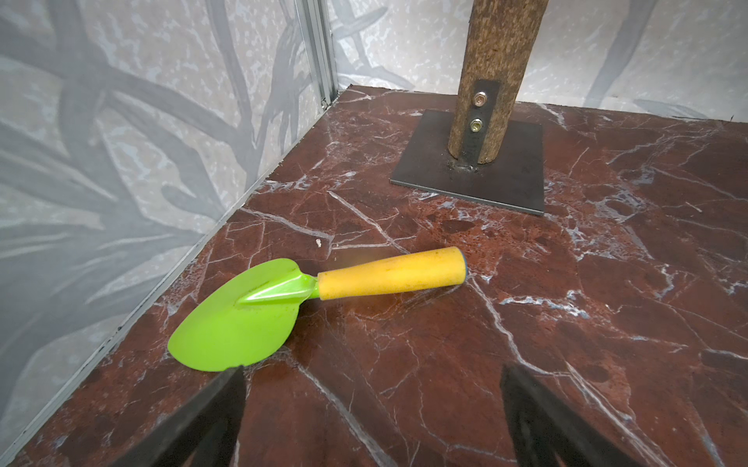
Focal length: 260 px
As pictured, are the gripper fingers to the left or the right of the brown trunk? left
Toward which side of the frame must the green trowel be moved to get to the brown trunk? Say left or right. right
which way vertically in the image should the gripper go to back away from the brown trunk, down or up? down
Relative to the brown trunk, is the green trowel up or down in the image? down
